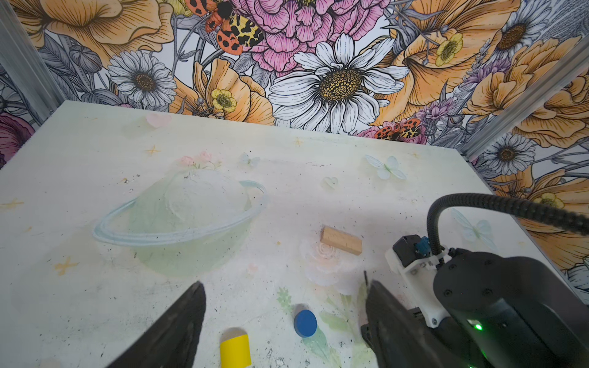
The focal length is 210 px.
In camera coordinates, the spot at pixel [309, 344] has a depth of 286 mm.
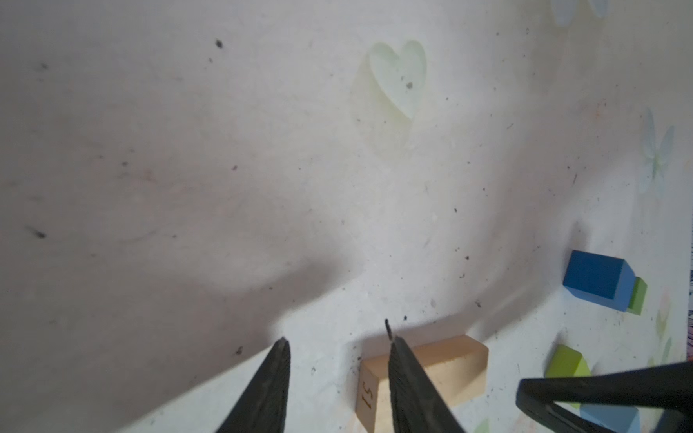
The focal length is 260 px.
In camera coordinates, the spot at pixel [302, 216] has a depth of 104 mm.
